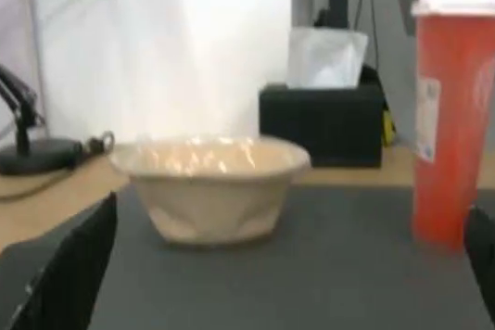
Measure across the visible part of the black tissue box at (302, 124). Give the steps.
Real size ≈ 19.5 cm
Edges: (260, 124), (382, 124)
Size in the image = 382 - 260 = 122 px
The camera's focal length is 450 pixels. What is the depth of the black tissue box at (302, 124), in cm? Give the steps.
Distance = focal length × real size / size in the image = 450 × 19.5 / 122 = 71.9 cm
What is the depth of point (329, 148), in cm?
72.7
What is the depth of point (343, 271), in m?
0.420
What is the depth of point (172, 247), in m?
0.484
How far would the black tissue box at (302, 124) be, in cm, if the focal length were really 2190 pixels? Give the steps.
Distance = focal length × real size / size in the image = 2190 × 19.5 / 122 = 350.0 cm
